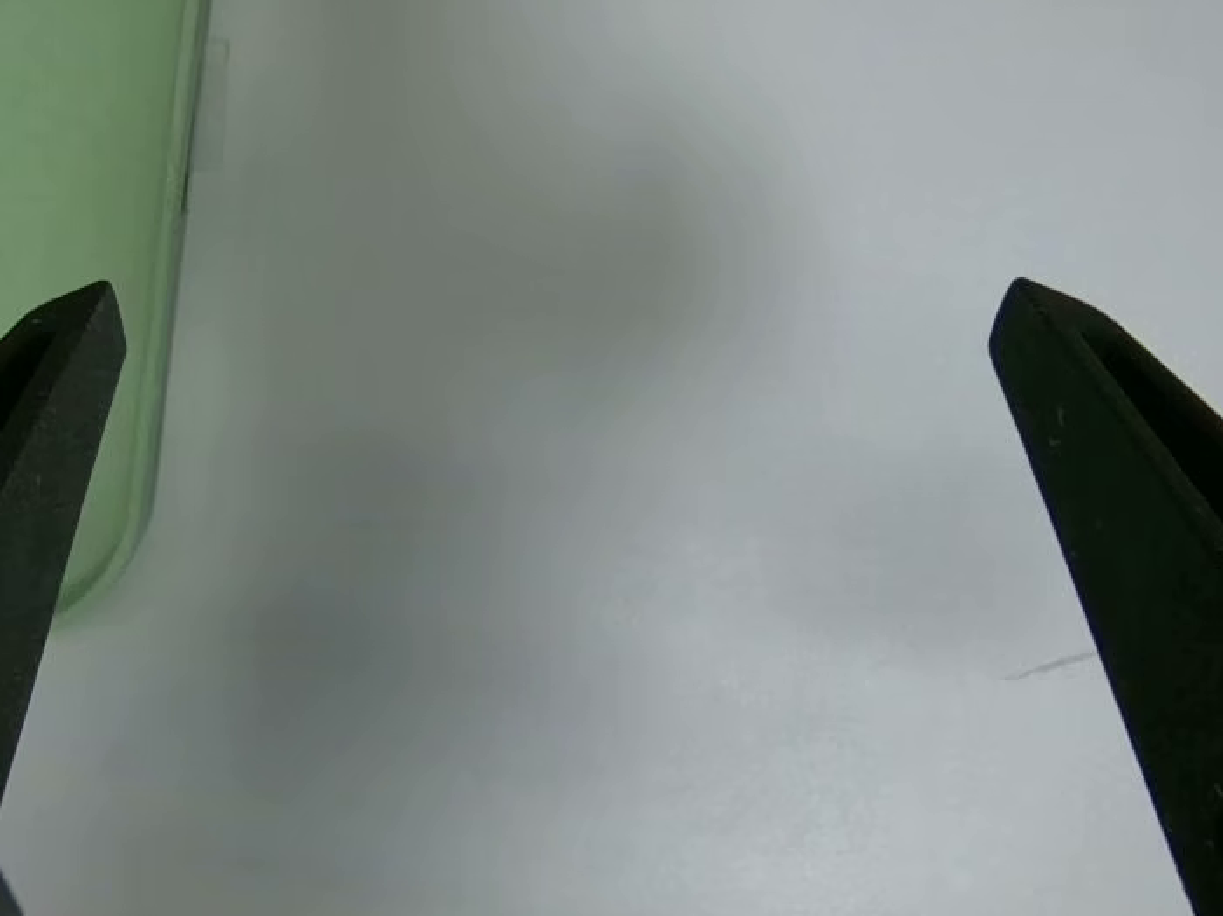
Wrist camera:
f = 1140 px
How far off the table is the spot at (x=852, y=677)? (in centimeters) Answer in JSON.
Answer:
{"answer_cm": 0.0}
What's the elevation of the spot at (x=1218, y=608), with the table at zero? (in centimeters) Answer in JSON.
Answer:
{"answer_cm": 16.7}
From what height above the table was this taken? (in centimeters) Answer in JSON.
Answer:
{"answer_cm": 25.3}
